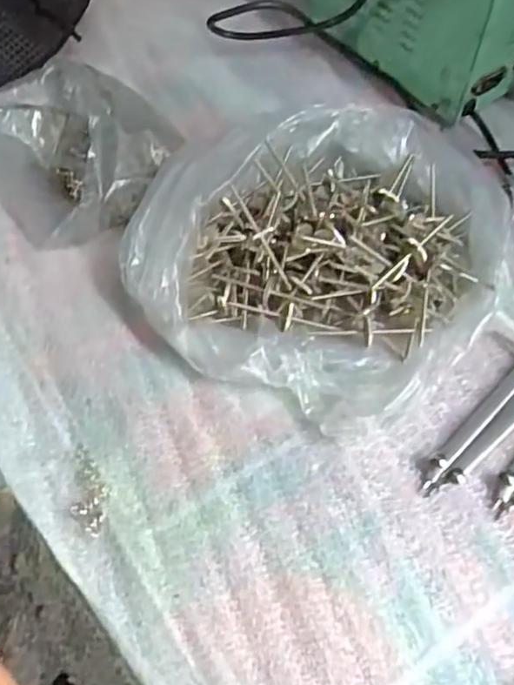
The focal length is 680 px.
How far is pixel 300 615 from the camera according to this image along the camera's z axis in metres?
0.277

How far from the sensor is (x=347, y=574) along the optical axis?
28.6 centimetres

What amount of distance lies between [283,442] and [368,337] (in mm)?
67

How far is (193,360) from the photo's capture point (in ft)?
1.077

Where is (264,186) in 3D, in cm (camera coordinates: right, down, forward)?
(0.4, -8.8, 37.9)

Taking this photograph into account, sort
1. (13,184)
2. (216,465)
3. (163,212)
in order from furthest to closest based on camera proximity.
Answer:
(13,184)
(163,212)
(216,465)

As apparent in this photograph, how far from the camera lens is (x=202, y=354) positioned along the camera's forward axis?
1.072ft

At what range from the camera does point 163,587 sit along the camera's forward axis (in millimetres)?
283

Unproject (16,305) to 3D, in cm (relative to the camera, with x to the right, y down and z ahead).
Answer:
(-12.7, -1.9, 35.5)

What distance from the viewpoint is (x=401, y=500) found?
0.304 meters

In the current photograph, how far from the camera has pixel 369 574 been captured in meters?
0.286

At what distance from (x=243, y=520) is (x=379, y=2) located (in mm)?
333

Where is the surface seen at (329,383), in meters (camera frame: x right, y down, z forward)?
(0.034, 0.019, 0.321)

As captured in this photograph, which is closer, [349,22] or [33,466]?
[33,466]

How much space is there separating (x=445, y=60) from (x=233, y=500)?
0.293 meters

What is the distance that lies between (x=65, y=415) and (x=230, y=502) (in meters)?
0.089

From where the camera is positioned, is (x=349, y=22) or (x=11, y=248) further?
(x=349, y=22)

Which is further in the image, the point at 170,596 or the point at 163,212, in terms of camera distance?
the point at 163,212

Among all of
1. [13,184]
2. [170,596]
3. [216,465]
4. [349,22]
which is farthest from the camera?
[349,22]

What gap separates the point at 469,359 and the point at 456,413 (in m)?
0.032

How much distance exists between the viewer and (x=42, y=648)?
0.256 m

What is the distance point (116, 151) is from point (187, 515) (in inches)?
7.97

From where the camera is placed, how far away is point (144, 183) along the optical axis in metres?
0.384
